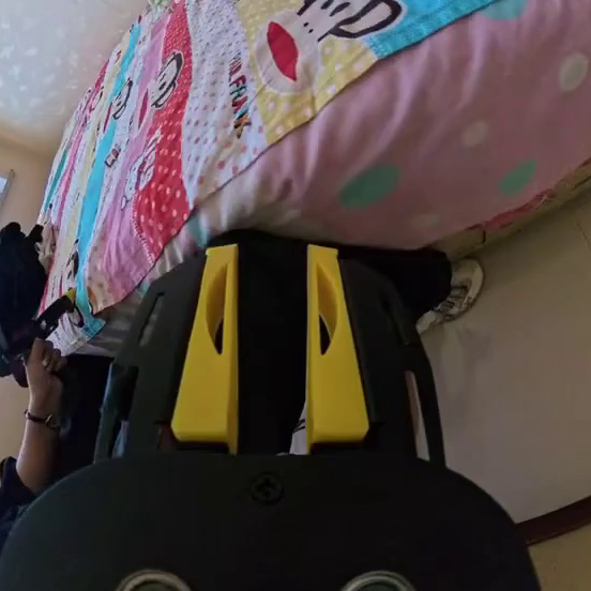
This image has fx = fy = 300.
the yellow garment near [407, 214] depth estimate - Not in this picture
the point at [151, 221] depth value - 0.319 m
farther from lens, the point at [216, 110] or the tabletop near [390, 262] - Not found
estimated depth of the bed near [438, 150] - 0.202 m
